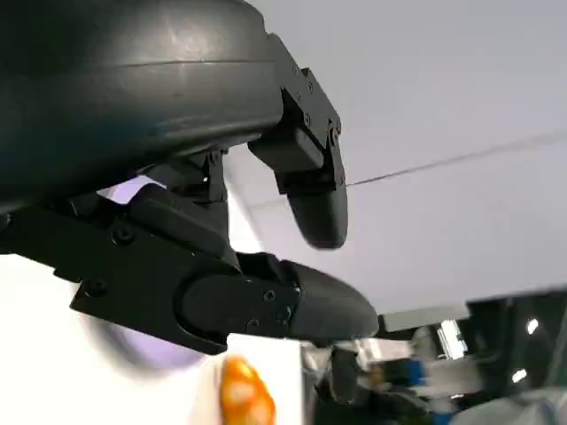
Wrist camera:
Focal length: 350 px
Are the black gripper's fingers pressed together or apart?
The fingers are apart, with a gap between their tips.

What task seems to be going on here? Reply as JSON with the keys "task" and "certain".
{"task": "a robot hand seems to be handling or reaching for items on a white surface", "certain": false}

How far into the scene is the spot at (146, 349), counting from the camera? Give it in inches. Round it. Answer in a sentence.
In this image, the depth of the spot at (146, 349) is roughly 12 inches.

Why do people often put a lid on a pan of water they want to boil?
The lid keeps heat in, so the water boils sooner.

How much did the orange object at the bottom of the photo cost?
The photo can't show what it cost, so I can't tell.

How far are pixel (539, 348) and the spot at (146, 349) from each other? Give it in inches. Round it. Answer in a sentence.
A straight line from pixel (539, 348) to the spot at (146, 349) would be 112 inches long.

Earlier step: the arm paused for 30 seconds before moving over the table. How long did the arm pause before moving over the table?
30 seconds

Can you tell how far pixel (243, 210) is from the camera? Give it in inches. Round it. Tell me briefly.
Pixel (243, 210) lies at roughly 25 inches from the camera.

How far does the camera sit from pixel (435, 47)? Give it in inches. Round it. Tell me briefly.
Looking through the camera, pixel (435, 47) is about 18 inches away.

